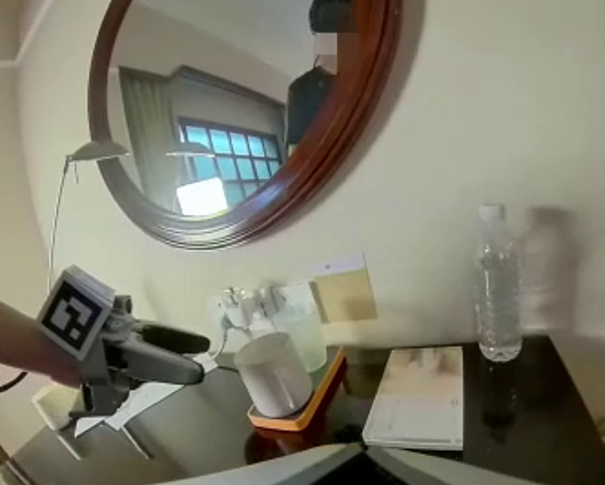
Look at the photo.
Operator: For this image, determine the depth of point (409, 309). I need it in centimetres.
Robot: 42.3 centimetres
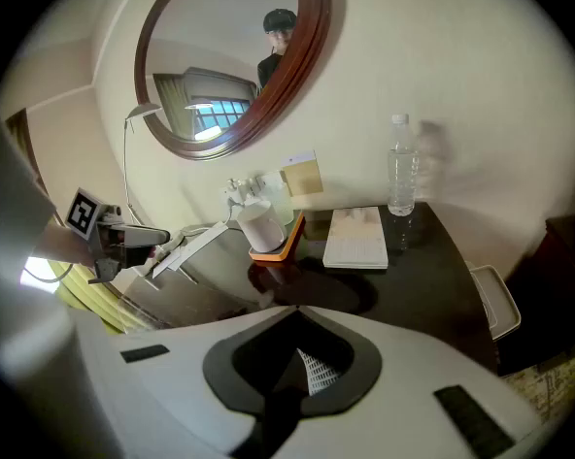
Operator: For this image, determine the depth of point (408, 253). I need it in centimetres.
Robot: 21.4 centimetres
